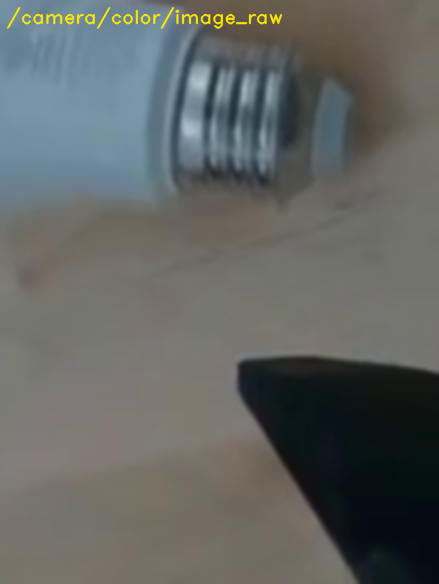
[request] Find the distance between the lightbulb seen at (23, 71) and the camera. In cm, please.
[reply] 13.8 cm
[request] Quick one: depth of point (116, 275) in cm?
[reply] 18.3 cm
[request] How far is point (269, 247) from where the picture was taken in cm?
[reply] 16.4 cm
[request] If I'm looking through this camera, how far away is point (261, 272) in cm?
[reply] 16.6 cm
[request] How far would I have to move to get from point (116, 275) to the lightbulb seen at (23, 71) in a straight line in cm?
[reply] 5.5 cm
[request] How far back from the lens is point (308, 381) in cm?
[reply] 9.4 cm
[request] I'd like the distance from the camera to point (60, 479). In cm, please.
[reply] 20.5 cm
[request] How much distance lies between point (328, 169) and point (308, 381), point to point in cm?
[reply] 6.4 cm
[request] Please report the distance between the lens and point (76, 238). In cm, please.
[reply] 18.6 cm
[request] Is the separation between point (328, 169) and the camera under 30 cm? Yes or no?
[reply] yes
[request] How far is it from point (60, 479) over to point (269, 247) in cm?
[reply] 7.9 cm
